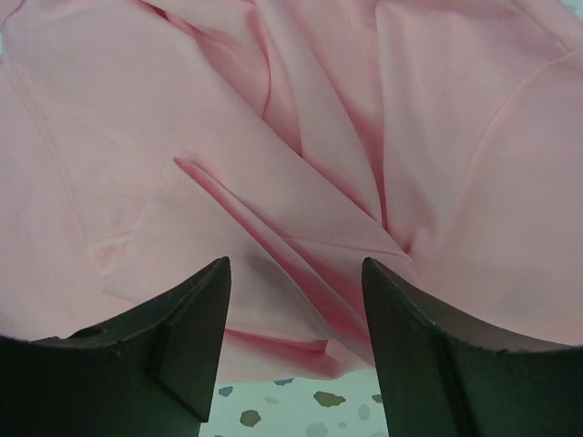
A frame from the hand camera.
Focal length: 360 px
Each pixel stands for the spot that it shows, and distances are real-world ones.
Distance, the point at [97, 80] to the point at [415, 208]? 19.2 cm
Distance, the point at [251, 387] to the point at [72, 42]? 23.3 cm
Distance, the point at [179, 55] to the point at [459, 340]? 19.2 cm
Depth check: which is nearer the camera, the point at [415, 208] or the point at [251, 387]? the point at [415, 208]
